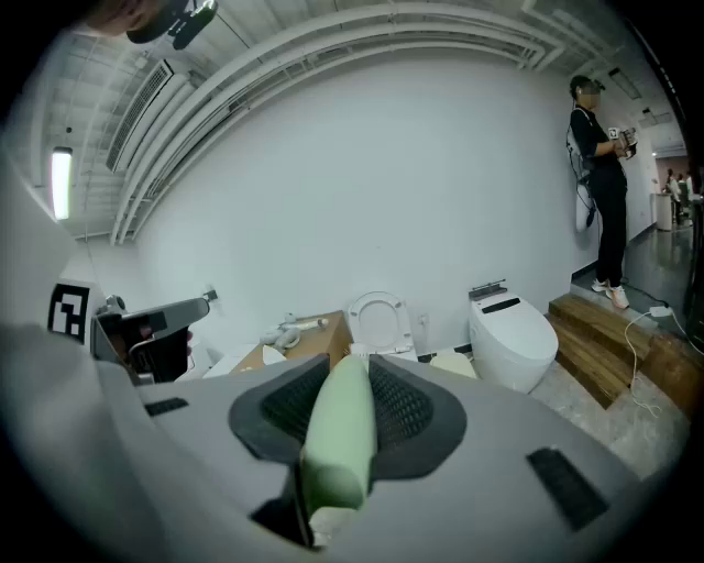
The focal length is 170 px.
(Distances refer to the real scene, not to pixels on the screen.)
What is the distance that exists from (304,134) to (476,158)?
1.287m

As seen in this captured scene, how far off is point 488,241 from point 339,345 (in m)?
1.276

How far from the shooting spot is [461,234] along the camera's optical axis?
1.008 m

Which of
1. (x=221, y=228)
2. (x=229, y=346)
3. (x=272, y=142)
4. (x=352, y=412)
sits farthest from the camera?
(x=229, y=346)

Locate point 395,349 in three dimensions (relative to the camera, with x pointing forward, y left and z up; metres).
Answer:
(0.985, -0.274, -0.455)

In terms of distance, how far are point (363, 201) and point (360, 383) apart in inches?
44.83

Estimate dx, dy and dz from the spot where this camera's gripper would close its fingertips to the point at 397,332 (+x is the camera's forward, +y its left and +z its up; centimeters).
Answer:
(85.6, -28.3, -28.3)

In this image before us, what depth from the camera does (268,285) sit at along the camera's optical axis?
1319 millimetres

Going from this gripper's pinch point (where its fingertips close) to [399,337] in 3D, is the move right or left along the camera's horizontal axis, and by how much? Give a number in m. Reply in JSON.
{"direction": "right", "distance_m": 0.299}

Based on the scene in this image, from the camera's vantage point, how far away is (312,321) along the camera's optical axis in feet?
3.752

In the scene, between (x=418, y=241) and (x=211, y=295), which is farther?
(x=211, y=295)

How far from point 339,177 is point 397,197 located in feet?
1.398

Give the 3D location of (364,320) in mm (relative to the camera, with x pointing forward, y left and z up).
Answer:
(1004, -77, -267)

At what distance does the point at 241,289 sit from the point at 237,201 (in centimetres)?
79.6

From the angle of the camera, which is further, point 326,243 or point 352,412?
point 326,243

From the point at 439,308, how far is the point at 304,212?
1.223 metres

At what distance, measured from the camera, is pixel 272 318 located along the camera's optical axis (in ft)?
4.532

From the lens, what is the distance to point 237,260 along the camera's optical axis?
132.7 cm

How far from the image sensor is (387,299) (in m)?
0.948

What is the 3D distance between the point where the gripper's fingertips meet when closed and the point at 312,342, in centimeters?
93.6

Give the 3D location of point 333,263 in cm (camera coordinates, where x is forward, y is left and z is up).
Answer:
(119.5, 13.3, 10.2)

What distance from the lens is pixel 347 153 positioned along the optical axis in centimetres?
101.0

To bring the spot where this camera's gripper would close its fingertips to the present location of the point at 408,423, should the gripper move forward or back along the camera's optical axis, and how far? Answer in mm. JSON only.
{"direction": "back", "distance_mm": 45}

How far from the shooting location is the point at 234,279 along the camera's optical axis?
4.506ft

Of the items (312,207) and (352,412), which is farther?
(312,207)

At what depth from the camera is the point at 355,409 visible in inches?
2.97

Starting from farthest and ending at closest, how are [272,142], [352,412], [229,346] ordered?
[229,346] → [272,142] → [352,412]
